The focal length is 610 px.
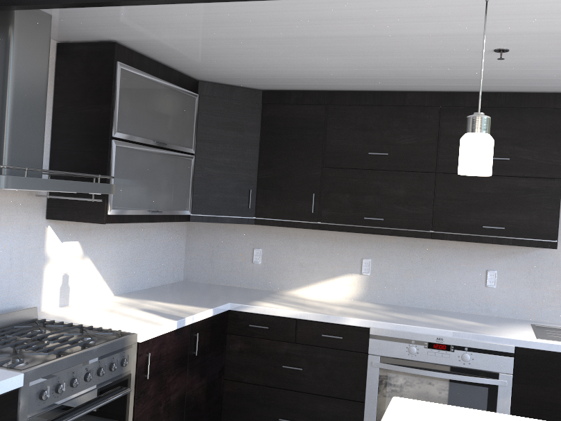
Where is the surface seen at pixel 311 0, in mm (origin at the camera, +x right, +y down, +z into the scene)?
(115, -770, 2252)

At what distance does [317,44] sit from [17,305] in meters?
1.93

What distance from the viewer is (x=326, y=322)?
3.66 meters

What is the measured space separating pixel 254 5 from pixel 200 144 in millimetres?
1697

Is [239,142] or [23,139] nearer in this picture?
[23,139]

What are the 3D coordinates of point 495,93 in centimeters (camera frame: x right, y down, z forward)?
(129, -70, 366)

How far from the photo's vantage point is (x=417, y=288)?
4131mm

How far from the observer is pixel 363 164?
12.9 feet

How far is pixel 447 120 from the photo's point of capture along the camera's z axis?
3.75 meters

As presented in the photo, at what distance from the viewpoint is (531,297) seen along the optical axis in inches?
154

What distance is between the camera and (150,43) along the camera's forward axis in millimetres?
3081

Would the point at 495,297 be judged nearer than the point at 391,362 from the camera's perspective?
No

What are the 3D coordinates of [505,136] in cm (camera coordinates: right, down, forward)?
(134, -44, 364)

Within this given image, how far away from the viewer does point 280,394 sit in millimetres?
3732

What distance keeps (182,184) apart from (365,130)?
1208 mm

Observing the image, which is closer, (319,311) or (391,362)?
(391,362)

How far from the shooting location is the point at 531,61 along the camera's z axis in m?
2.90

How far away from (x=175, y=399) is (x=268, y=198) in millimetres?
1463

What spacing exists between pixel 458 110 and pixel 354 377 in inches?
67.7

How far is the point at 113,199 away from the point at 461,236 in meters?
2.05

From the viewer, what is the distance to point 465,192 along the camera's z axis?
12.2ft

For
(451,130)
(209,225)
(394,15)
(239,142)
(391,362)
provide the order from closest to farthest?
(394,15) < (391,362) < (451,130) < (239,142) < (209,225)

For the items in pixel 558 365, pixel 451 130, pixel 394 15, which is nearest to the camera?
pixel 394 15
